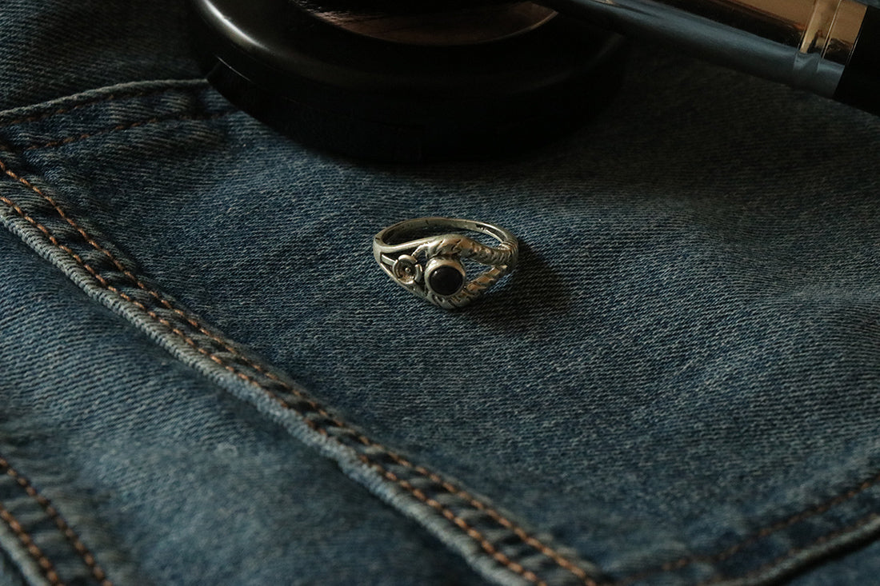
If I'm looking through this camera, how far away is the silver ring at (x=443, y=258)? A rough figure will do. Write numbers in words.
twenty centimetres
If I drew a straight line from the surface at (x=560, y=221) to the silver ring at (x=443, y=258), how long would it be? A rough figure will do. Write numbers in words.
two centimetres
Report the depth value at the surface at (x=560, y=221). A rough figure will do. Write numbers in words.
twenty-one centimetres
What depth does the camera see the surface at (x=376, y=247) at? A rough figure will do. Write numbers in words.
twenty centimetres
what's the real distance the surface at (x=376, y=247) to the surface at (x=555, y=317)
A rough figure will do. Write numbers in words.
three centimetres
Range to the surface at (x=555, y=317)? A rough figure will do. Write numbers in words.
twenty centimetres
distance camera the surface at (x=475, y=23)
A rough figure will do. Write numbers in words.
twenty-two centimetres
